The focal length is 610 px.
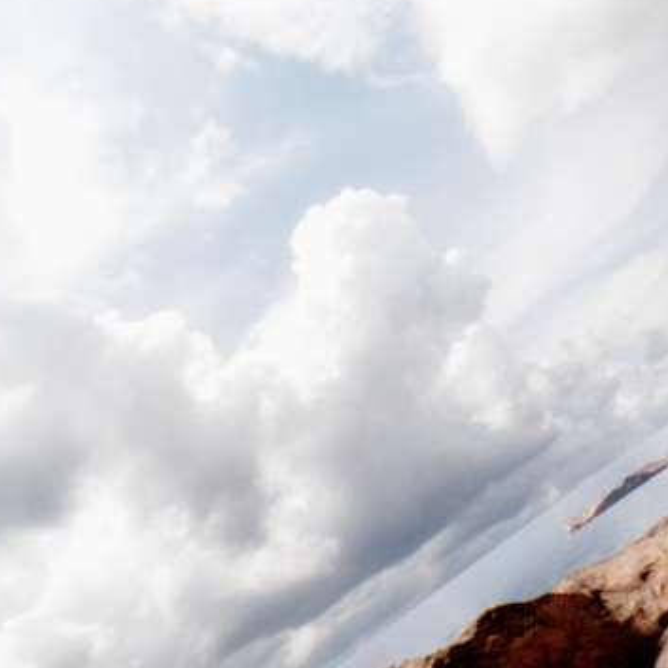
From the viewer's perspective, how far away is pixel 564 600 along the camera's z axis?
164ft

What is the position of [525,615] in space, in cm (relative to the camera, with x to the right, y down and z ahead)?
(1595, 2321, 4775)

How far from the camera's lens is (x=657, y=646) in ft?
149

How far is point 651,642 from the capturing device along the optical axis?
46145 mm

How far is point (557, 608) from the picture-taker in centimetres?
4873

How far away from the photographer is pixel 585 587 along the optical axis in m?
62.4

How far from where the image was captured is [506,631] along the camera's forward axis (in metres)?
46.6

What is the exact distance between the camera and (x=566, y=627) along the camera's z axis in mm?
47066

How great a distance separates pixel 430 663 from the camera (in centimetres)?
4490

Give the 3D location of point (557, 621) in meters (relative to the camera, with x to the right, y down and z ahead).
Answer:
(18.59, 23.72, 47.52)

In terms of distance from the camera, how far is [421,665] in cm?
4510

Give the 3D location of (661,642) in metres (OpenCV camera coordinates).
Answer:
(26.10, 24.54, 44.88)

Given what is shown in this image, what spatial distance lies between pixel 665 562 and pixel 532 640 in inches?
832
